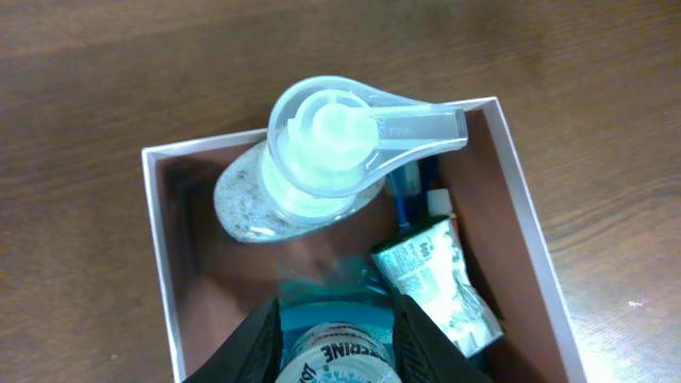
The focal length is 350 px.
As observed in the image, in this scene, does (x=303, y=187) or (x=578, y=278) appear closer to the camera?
(x=303, y=187)

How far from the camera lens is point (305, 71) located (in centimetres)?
28.2

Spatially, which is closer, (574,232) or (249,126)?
(249,126)

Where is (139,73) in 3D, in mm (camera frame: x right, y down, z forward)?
(-149, -88, 254)

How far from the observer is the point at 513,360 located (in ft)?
0.783

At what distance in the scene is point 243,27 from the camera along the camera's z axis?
0.914 ft

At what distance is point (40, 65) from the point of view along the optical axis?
0.241 metres

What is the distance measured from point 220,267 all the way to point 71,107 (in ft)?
0.503

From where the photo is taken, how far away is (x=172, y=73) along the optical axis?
25.9 cm

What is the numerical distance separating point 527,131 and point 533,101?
3.3cm

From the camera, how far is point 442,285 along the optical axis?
215 mm

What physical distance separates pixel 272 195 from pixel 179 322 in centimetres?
7.4

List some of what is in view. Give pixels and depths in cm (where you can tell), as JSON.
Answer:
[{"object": "teal mouthwash bottle", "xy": [330, 351]}, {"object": "small green-white tube", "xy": [442, 282], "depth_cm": 21.5}, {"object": "clear pump bottle", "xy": [313, 160]}]

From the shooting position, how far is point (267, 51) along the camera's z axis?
0.278 m

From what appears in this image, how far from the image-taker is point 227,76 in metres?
0.267

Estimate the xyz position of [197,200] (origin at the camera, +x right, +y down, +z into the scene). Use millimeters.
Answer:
(-101, 6, 241)

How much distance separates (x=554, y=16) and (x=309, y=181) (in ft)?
1.254

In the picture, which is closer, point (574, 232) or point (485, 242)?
point (485, 242)
